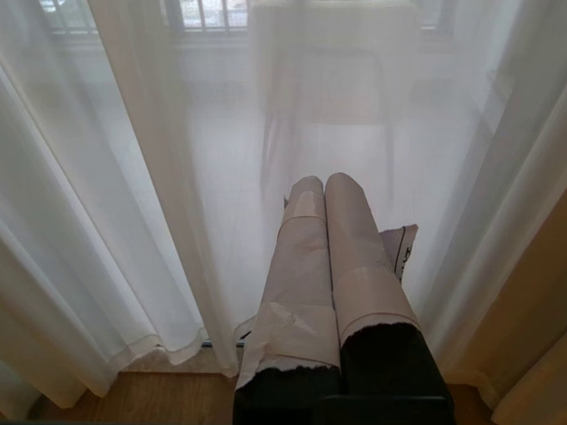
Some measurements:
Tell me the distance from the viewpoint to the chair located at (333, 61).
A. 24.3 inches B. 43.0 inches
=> A. 24.3 inches
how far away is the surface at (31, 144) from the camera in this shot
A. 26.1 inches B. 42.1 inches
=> A. 26.1 inches
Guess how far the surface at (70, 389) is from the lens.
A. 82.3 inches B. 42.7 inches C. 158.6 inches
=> B. 42.7 inches
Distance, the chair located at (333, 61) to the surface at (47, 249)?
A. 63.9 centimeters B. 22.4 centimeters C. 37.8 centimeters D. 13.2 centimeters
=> A. 63.9 centimeters
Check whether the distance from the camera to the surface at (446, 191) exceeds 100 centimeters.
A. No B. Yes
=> A. No
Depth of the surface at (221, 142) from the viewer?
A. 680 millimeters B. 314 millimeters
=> A. 680 millimeters
